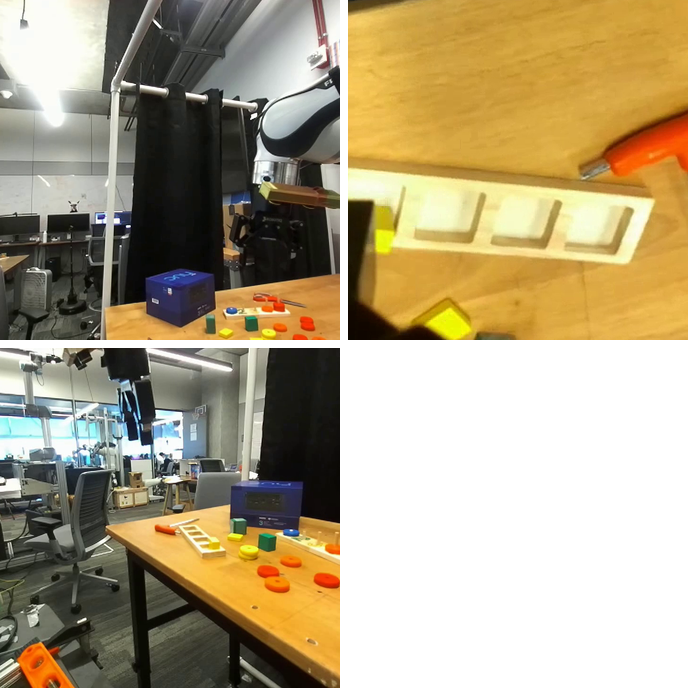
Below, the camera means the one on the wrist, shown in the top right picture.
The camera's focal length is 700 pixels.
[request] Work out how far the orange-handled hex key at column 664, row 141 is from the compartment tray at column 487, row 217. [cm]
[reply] 11.8 cm.
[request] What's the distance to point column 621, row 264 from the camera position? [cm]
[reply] 50.4 cm.
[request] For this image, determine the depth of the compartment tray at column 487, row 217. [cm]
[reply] 44.2 cm.
